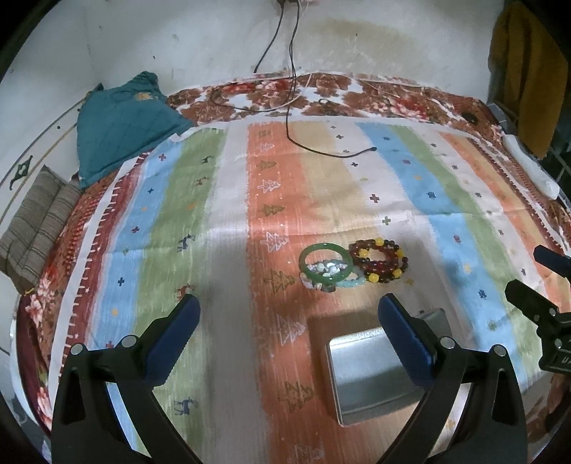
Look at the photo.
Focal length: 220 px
The point at (278, 420) sits 6.9 inches from the camera.
The distance from the camera to the point at (304, 151) minus the distance to the point at (190, 406) comes out to 11.5 inches.
Between the point at (434, 121) and the point at (424, 248), the distance is 26.9 inches.
The distance of the point at (278, 420) from the point at (190, 406) is about 4.2 inches.
Of the point at (434, 121) and the point at (246, 286), the more distant from the viewpoint is the point at (434, 121).
Between the point at (279, 411) and the point at (424, 248), the one lying at greater depth is the point at (424, 248).
The Euclidean distance from the point at (246, 286) to the point at (304, 151) measures 13.2 inches.
